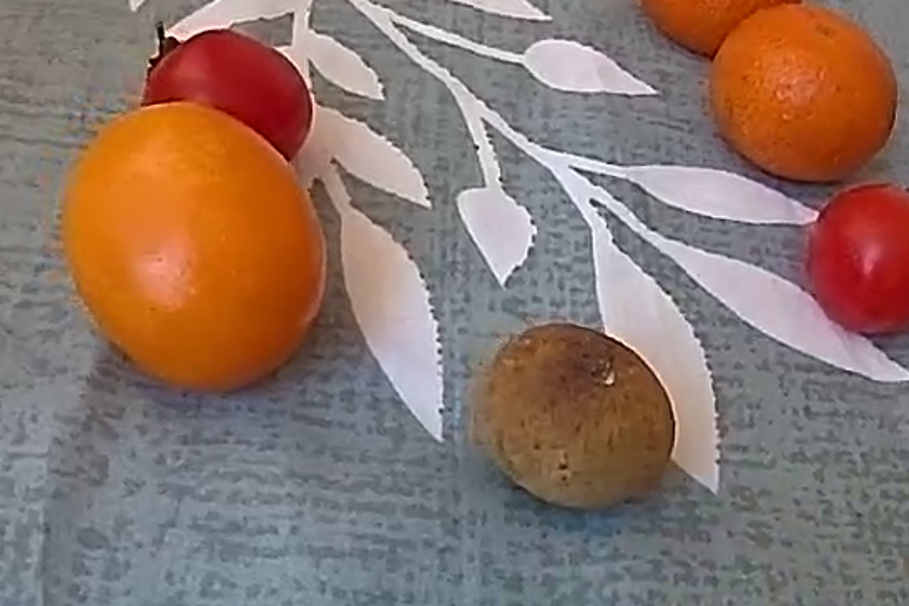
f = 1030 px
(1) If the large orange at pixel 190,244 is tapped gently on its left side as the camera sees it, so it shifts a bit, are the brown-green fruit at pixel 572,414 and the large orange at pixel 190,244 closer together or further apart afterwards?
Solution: closer together
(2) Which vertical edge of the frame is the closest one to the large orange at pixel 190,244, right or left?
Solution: left
